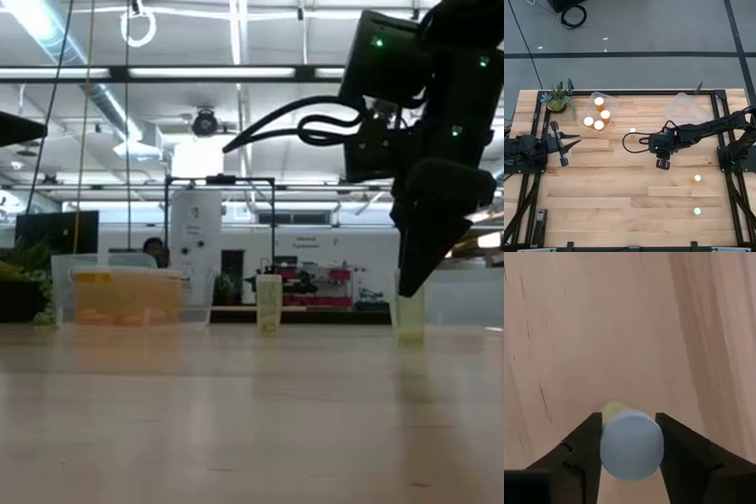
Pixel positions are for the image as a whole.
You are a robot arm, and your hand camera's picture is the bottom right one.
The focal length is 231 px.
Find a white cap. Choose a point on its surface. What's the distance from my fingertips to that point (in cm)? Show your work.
Where the fingertips would meet: at (632, 420), depth ≈ 10.9 cm
White cap: at (631, 444), depth ≈ 8.4 cm
Forward = object depth - fingertip depth = 8.4 - 10.9 = -2.5 cm
Right of the fingertips ≈ -0.3 cm
Down from the fingertips ≈ 0.4 cm
Straight-line distance = √(forward² + right² + down²) = √((-2.5)² + (-0.3)² + 0.4²) = 2.5 cm
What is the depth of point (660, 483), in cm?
15.5
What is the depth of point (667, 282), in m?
0.15
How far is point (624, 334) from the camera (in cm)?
15.0
